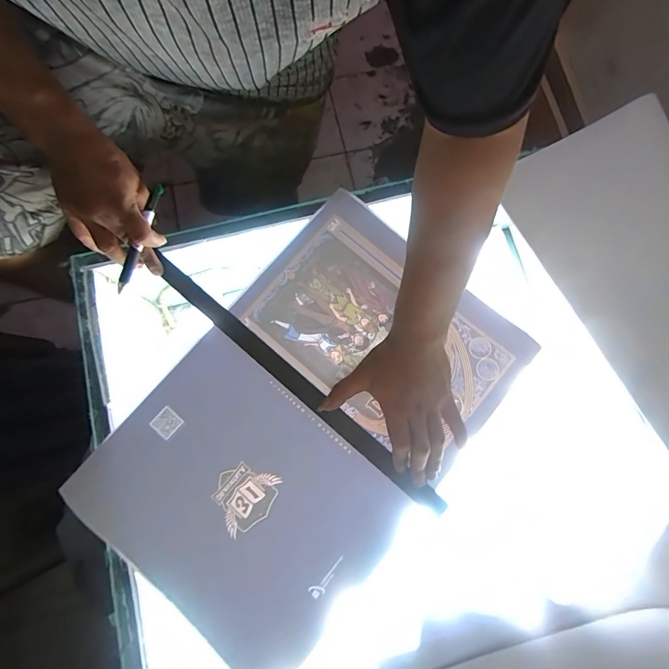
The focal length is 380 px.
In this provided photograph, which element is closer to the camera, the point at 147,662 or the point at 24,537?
the point at 147,662

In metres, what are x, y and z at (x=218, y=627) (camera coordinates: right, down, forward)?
(-0.118, 0.299, 0.383)

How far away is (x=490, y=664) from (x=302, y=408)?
41.8 centimetres

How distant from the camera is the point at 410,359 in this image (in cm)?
39.3

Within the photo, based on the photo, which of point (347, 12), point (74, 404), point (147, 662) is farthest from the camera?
point (74, 404)

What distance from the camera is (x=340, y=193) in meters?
0.48

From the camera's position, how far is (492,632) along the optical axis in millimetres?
400

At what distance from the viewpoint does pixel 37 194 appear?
1.368ft

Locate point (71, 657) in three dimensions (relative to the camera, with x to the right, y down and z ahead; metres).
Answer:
(-0.752, 0.922, 1.071)

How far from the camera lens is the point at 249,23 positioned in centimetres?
23.8

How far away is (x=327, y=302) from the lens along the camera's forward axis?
0.46 metres

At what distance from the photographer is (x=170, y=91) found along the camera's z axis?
0.43m

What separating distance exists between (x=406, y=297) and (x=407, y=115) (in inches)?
47.43

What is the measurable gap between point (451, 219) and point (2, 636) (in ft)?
4.74

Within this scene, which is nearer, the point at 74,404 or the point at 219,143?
the point at 219,143

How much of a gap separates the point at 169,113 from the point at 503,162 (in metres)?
0.41

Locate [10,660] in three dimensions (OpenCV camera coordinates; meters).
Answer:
(-0.827, 0.832, 0.957)

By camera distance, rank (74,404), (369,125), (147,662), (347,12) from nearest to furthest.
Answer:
(347,12), (147,662), (74,404), (369,125)

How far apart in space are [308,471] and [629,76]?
801mm

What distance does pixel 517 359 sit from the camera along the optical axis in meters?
0.44

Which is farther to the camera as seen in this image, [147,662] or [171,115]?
[171,115]

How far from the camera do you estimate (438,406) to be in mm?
412

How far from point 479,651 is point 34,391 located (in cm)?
107.8
